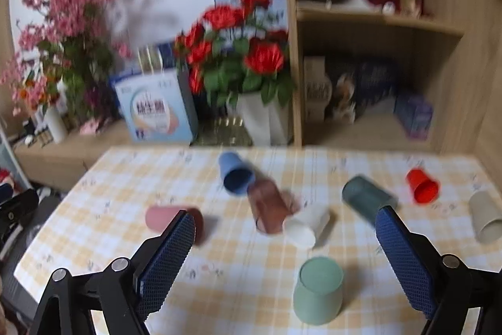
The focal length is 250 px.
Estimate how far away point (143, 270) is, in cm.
6.7
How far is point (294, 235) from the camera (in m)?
0.414
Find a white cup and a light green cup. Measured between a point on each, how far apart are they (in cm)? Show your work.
White cup: pixel (314, 213), depth ≈ 40.2 cm
Light green cup: pixel (321, 276), depth ≈ 25.5 cm
Difference in the image plane ≈ 3.9 cm
Depth difference = 40.2 − 25.5 = 14.7 cm
Straight-line distance = √(difference in the image plane² + depth difference²) = √(3.9² + 14.7²) = 15.2 cm
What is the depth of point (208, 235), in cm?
43.5
